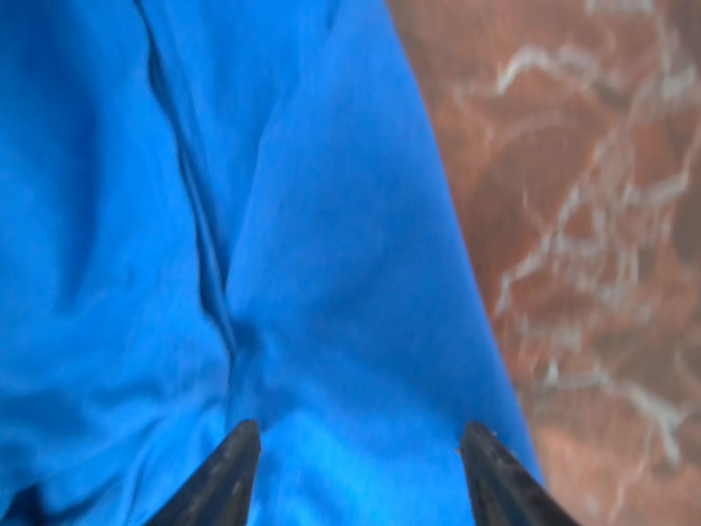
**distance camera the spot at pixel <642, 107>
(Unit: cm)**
8.7cm.

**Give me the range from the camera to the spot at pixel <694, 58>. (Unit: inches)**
3.3in.

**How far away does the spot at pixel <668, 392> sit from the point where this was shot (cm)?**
9.4cm.

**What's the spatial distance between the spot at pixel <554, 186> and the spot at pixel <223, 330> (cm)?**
12.0cm.

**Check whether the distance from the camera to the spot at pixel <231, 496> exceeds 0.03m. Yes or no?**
Yes.

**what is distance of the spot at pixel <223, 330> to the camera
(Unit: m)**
0.106m.

